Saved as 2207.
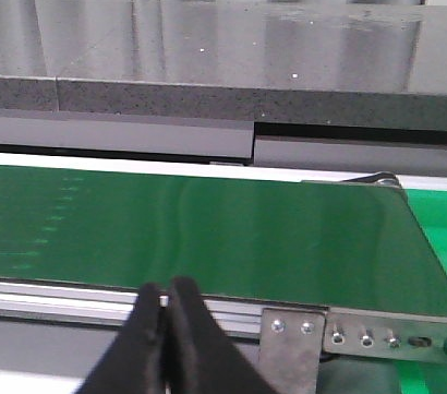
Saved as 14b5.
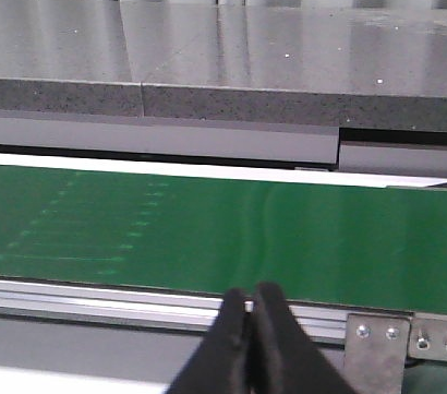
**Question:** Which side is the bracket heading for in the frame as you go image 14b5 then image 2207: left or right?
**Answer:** Left

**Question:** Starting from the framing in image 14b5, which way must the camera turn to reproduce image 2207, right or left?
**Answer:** Right

